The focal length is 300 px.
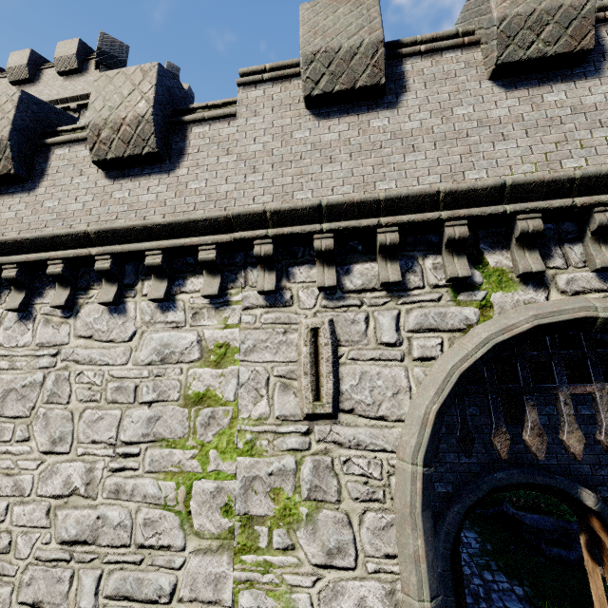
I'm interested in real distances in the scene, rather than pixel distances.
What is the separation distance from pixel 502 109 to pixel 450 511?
720cm

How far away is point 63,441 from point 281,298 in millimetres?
4423

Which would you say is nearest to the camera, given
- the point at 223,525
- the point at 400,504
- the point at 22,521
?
the point at 400,504

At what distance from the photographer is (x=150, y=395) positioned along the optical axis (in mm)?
5102

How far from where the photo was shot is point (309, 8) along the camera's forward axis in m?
5.27

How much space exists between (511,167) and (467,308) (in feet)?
7.13

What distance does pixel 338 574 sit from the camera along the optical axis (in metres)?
4.03

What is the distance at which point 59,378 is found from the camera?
5.46 metres

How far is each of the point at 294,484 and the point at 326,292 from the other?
2.92 metres

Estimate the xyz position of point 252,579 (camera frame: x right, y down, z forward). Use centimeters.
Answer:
(-71, 378, 418)

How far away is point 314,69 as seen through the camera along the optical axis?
5.05 meters

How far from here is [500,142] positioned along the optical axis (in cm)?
464

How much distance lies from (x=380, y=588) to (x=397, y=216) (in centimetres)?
514

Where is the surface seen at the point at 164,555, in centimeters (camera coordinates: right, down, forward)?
(-204, 369, 446)

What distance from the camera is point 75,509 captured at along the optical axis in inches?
190

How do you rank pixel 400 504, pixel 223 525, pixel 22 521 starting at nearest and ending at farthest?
pixel 400 504 < pixel 223 525 < pixel 22 521

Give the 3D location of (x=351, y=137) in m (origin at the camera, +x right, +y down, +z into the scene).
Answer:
(0.79, -2.80, 5.10)

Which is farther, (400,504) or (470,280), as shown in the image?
(470,280)

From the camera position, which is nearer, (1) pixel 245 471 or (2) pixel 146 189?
(1) pixel 245 471

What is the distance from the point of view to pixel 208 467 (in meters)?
4.66

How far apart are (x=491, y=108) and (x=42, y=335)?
28.8ft

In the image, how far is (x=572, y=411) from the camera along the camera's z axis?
4.57m
